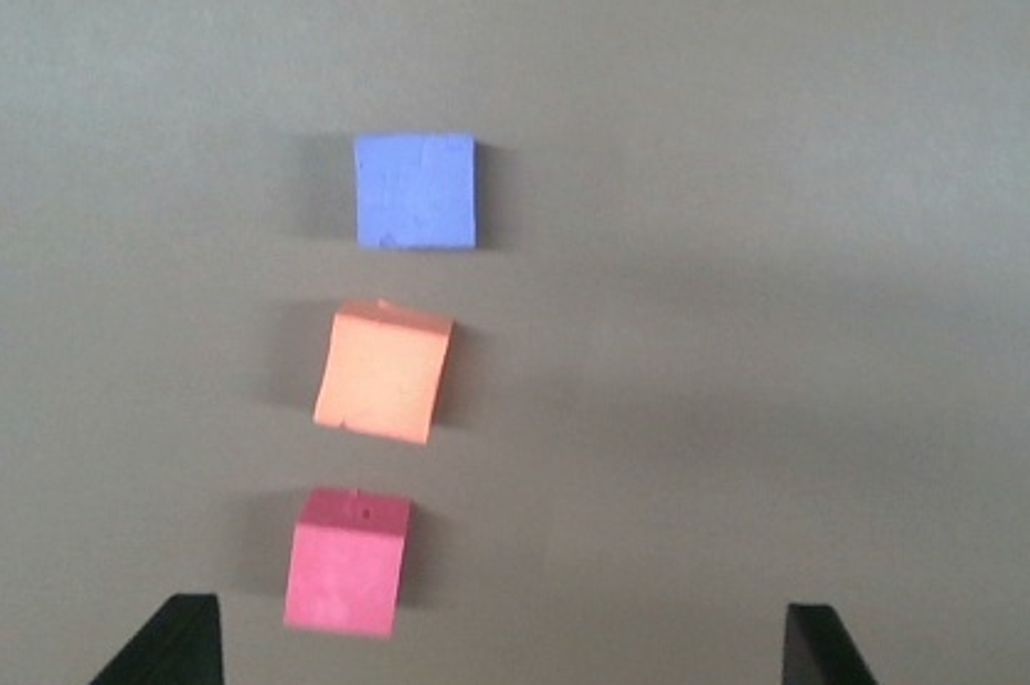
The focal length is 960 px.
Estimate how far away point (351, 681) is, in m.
0.596
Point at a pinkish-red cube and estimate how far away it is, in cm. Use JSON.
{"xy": [346, 567], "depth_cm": 52.6}
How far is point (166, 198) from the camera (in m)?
0.544
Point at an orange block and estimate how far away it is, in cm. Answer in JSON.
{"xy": [390, 348], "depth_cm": 51.0}
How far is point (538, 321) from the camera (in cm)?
57.7
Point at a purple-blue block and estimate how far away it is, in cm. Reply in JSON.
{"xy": [412, 176], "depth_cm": 50.0}
